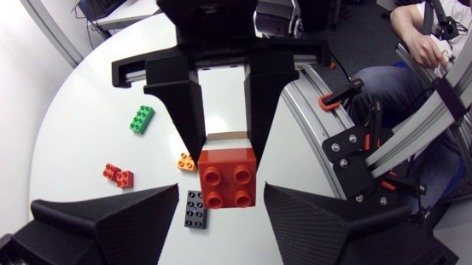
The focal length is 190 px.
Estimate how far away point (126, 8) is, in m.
0.859
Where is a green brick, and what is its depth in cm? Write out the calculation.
Position in the image: (141, 118)
Edges: (134, 132), (148, 106)
Span in the image = sqrt((148 - 134)^2 + (132 - 106)^2) = 30 px
Real span ≈ 6.5 cm
Depth = focal length * real span / span in the image = 190 * 6.5 / 30 = 41.2 cm
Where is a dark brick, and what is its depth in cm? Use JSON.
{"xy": [196, 209], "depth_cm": 29.6}
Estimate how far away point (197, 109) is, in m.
0.131
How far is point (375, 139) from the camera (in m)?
0.235
